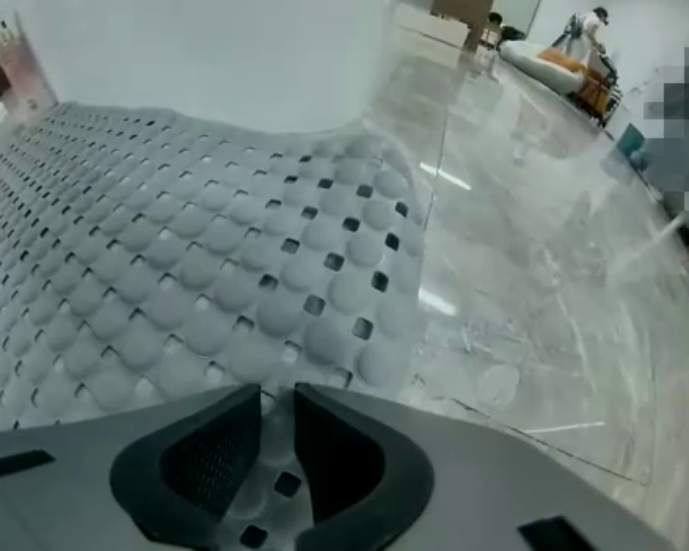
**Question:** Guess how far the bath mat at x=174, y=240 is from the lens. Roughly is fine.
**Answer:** approximately 120 millimeters

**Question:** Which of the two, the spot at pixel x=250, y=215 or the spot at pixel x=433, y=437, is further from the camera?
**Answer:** the spot at pixel x=250, y=215

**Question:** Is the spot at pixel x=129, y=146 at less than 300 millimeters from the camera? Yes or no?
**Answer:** yes

